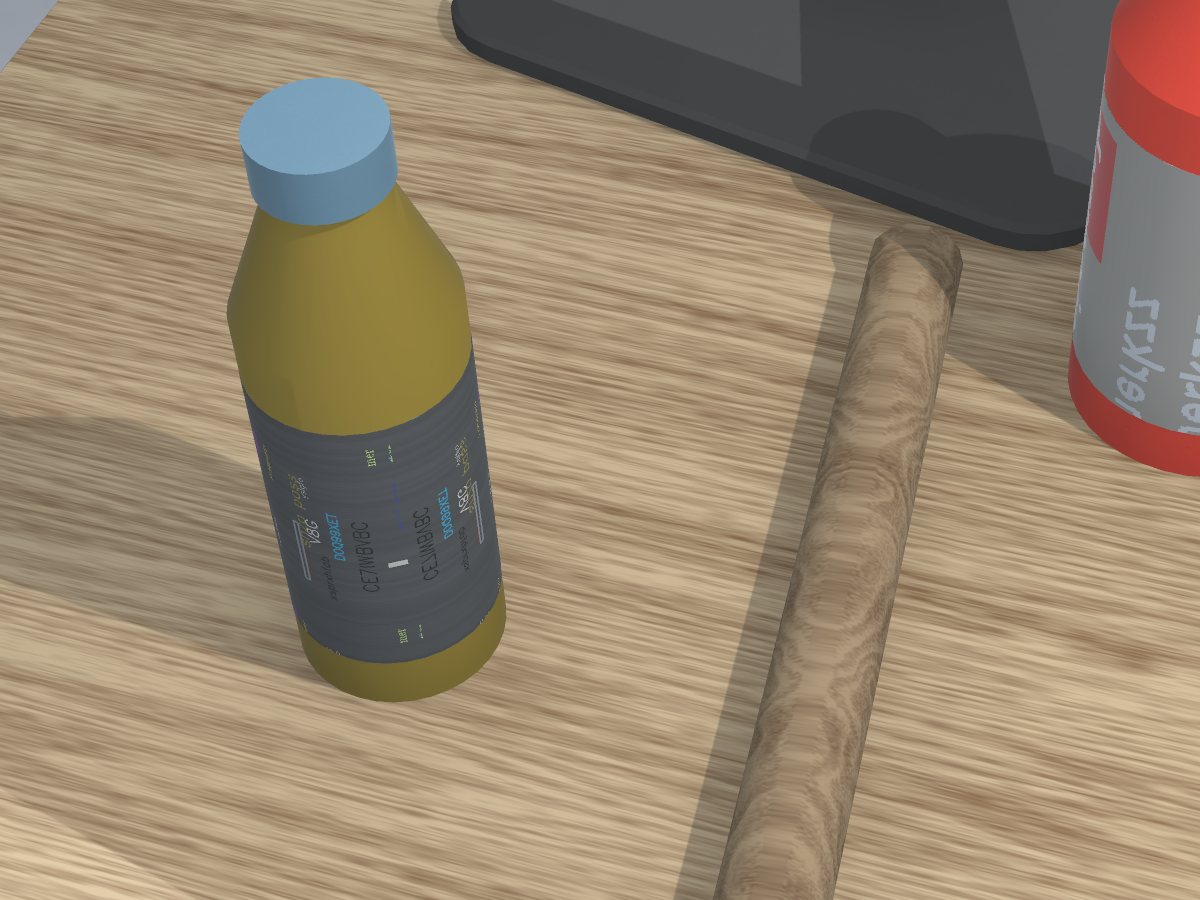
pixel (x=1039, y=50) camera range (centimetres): 71
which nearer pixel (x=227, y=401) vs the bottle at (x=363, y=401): bottle at (x=363, y=401)
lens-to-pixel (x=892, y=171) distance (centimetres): 67
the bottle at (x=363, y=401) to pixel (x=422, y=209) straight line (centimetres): 20
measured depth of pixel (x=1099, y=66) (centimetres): 70
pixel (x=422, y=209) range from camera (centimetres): 69
